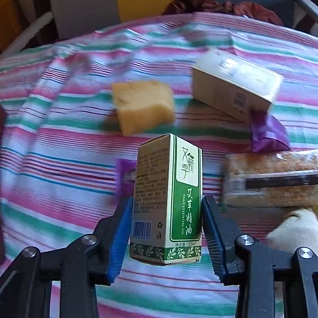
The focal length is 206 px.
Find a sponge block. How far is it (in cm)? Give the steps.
Position in the image: (143, 106)
Edges: (115, 110), (174, 100)
Span in pixels = sqrt((174 - 115)^2 + (110 - 100)^2) = 60 px
Real span: about 6.7 cm
Depth = focal length * real span / span in pixels = 206 * 6.7 / 60 = 23.0 cm
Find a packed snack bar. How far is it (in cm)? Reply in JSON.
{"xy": [273, 180], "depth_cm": 15.6}
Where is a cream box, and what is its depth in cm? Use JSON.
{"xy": [237, 87], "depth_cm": 19.5}
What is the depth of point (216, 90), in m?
0.219
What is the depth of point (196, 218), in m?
0.107
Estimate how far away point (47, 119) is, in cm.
26.2
